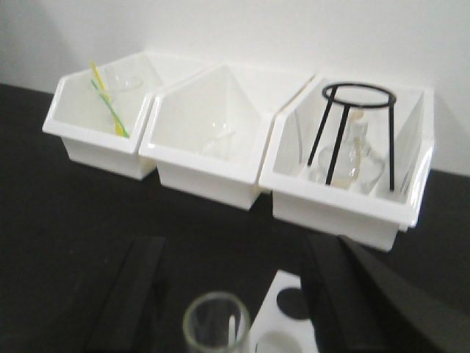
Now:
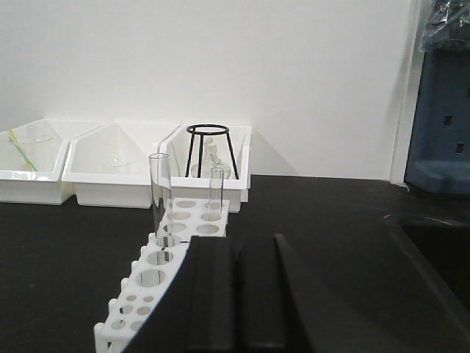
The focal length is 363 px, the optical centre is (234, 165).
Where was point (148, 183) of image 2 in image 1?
[250, 180]
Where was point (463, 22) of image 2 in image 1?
out of view
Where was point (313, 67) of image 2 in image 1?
out of view
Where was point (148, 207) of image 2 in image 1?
[248, 208]
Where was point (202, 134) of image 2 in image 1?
[347, 106]
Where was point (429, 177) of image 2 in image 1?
out of view
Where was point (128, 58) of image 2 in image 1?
out of view
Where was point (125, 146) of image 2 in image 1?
[236, 100]
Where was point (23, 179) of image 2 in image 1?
[96, 142]
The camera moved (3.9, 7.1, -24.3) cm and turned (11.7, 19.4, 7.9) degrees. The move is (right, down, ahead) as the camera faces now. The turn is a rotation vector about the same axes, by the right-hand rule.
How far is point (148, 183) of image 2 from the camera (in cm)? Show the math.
In image 1: (250, 180)
Lens distortion: small
Corrected for the turn = (250, 180) rotated by (-11.7, -19.4, -7.9) degrees = (130, 265)
Parallax in y = 265 − 183 = 82 px
Pixels from centre = 265 − 165 = 100 px
Depth = (focal length × move down − pixels from centre × move ahead) ÷ parallax = (363 × 7.1 − 100 × (-24.3)) ÷ 82 = (2577.3 − (-2430)) ÷ 82 = 5007.3 ÷ 82 = 61.1 cm
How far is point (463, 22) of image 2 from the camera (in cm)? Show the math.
In image 1: out of view, so can't triangulate
Estimated depth ≈ 62.9 cm
